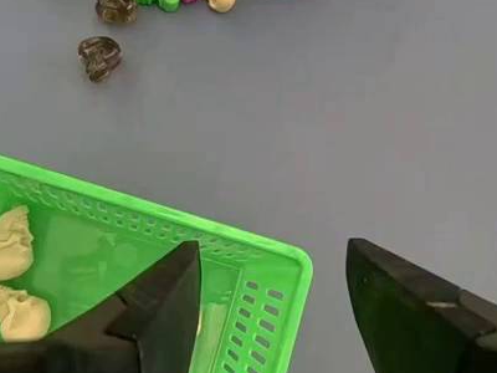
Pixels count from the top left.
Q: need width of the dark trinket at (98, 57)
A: Around 22 mm, I'd say.
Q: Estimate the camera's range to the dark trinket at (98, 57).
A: The depth is 202 mm.
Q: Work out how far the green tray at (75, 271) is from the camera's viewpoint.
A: The depth is 199 mm.
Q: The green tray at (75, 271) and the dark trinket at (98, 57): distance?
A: roughly 108 mm
